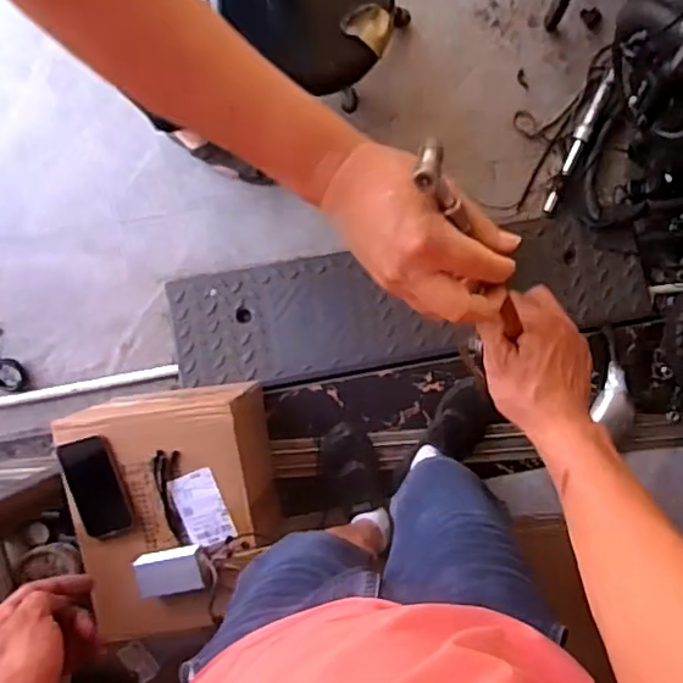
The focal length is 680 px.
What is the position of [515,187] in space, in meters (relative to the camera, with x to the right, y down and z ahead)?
(0.383, -0.319, 1.459)

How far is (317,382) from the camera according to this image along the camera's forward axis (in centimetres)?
141.9

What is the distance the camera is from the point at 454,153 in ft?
4.78

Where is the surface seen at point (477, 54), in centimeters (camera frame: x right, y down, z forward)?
(29.5, -57.6, 145.1)

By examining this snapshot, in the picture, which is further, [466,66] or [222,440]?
[466,66]

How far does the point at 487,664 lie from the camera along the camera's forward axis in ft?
1.33

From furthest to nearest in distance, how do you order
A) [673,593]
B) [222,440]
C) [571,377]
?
[222,440]
[571,377]
[673,593]

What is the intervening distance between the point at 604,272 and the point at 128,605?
1112 mm

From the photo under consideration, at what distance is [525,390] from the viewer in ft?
1.74

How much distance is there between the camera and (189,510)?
3.784 feet

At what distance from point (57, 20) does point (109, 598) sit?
0.98 meters

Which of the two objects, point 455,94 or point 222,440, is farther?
point 455,94

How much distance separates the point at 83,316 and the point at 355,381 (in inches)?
22.26

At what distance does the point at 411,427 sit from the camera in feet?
4.60

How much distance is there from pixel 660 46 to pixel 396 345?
2.320 ft

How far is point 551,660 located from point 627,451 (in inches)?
38.79

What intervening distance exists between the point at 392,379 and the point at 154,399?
0.46m

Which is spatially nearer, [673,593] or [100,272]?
[673,593]

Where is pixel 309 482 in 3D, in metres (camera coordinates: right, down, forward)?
(-0.054, 0.300, 1.412)

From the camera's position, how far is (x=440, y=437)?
1292 mm

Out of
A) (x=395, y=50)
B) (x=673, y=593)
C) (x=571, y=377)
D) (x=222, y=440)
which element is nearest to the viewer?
(x=673, y=593)

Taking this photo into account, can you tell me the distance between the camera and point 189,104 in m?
0.47

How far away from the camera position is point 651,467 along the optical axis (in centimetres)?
131.2
